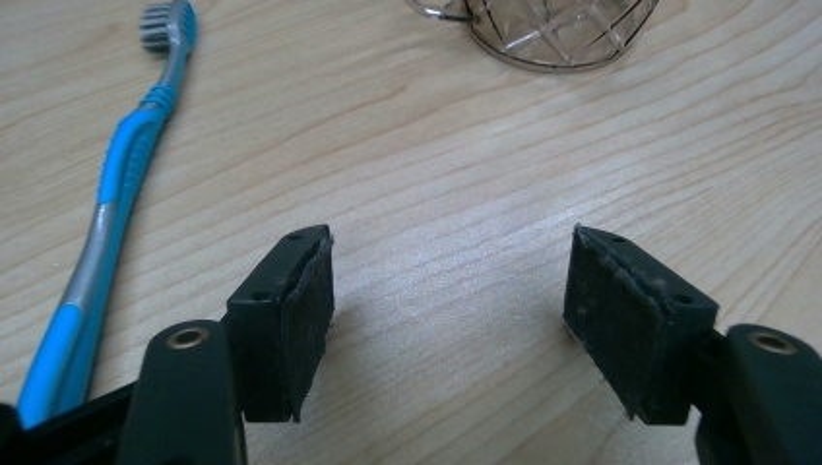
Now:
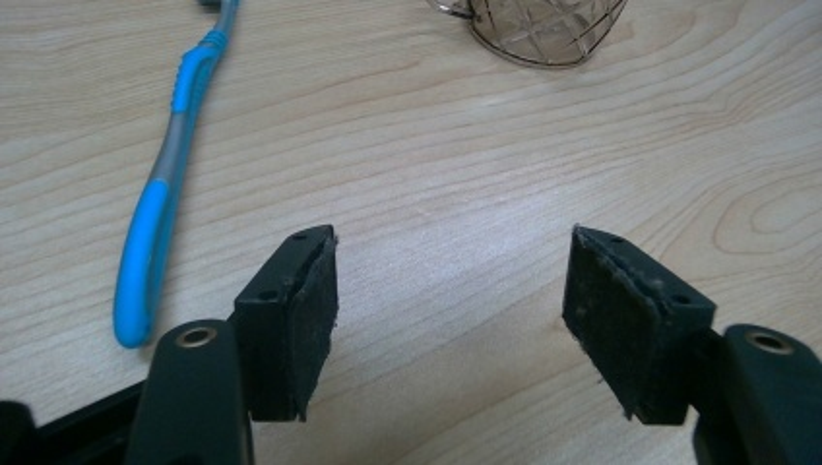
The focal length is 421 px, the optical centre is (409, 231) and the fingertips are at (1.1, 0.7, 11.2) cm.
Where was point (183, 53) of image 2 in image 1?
[120, 120]
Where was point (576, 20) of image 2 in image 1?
[607, 5]
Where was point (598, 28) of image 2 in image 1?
[637, 10]
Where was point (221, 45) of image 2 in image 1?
[166, 103]
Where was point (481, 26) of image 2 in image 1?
[482, 28]
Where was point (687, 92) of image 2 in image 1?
[769, 77]
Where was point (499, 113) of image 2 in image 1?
[509, 144]
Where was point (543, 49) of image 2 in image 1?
[563, 49]
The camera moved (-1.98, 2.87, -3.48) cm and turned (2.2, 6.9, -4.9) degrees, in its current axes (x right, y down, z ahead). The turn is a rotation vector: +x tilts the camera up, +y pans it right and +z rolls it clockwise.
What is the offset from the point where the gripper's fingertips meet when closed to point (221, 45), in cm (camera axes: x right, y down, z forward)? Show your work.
In image 1: (166, 103)
Lens distortion: small
Corrected for the turn = (166, 103) rotated by (-2.2, -6.9, 4.9) degrees = (109, 87)
Shift in x = 109 - 221 = -112 px
Pixels from centre = 109 - 409 = -300 px
Depth = (focal length × move right - pixels from centre × move ahead) / shift = (421 × (-1.98) - (-300) × (-3.48)) / (-112) = (-833.58 - 1044) / (-112) = -1877.58 / (-112) = 16.8 cm
Right of the camera = (x - centre x) × depth / focal length = (221 - 409) × 16.8 / 421 = -7.5 cm
Down from the camera = (y - centre y) × depth / focal length = (45 - 231) × 16.8 / 421 = -7.4 cm
From the fingertips = (right, down, depth) - fingertips = (-7.5, -7.4, 16.8) - (1.1, 0.7, 11.2) = (-8.6, -8.1, 5.6) cm
Is that point where the fingertips would close? no
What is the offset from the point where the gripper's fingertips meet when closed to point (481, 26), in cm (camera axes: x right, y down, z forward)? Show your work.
In image 1: (482, 28)
Lens distortion: small
Corrected for the turn = (482, 28) rotated by (-2.2, -6.9, 4.9) degrees = (446, 55)
Shift in x = 446 - 481 = -35 px
Pixels from centre = 446 - 409 = 37 px
Depth = (focal length × move right - pixels from centre × move ahead) / shift = (421 × (-1.98) - 37 × (-3.48)) / (-35) = (-833.58 - (-128.76)) / (-35) = -704.82 / (-35) = 20.1 cm
Right of the camera = (x - centre x) × depth / focal length = (481 - 409) × 20.1 / 421 = 3.4 cm
Down from the camera = (y - centre y) × depth / focal length = (26 - 231) × 20.1 / 421 = -9.8 cm
From the fingertips = (right, down, depth) - fingertips = (3.4, -9.8, 20.1) - (1.1, 0.7, 11.2) = (2.3, -10.5, 8.9) cm
Is that point where the fingertips would close? no
